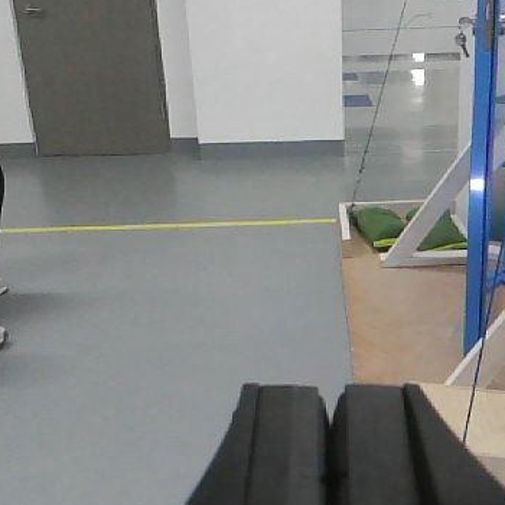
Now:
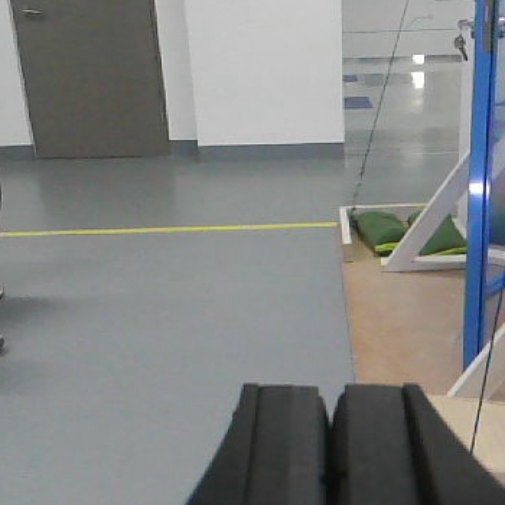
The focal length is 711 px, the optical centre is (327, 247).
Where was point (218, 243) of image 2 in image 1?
[219, 239]
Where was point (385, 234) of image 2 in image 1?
[384, 230]
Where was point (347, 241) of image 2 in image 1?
[346, 237]
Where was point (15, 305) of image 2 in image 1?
[18, 299]
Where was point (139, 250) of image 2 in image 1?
[140, 246]
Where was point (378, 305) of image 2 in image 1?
[377, 299]
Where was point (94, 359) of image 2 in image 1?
[97, 352]
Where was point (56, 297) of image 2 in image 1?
[59, 292]
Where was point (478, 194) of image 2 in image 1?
[478, 190]
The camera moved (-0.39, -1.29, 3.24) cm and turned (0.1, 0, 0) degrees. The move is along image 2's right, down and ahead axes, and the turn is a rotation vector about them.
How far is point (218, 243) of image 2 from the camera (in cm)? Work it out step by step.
Match in image 1: (219, 239)
Lens distortion: small
Without the rotation = (219, 239) rotated by (-0.1, 0, 0) degrees = (219, 240)
Shift in y = 240 - 243 = -3 px, too small to triangulate
Depth by eye ≈ 327.4 cm
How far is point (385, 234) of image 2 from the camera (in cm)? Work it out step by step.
Match in image 1: (384, 230)
Lens distortion: small
Without the rotation = (384, 230) rotated by (-0.1, 0, 0) degrees = (384, 231)
Shift in y = 231 - 234 = -3 px, too small to triangulate
Depth by eye ≈ 298.0 cm
